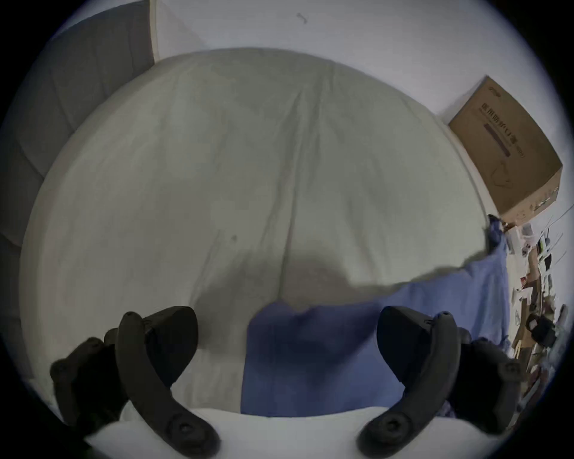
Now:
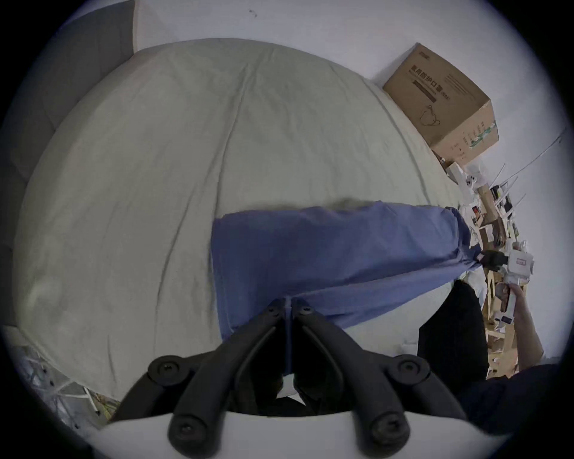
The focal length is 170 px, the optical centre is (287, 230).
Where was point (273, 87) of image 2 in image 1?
[365, 166]
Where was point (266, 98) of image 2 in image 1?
[357, 223]
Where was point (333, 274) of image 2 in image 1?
out of view
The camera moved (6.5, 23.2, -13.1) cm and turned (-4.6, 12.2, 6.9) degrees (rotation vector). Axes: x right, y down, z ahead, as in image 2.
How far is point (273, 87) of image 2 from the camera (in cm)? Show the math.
Match in image 1: (365, 166)
Lens distortion: too large to triangulate
Depth ≈ 28.6 cm
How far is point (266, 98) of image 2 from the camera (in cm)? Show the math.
Match in image 1: (357, 223)
Lens distortion: too large to triangulate
Depth ≈ 26.0 cm
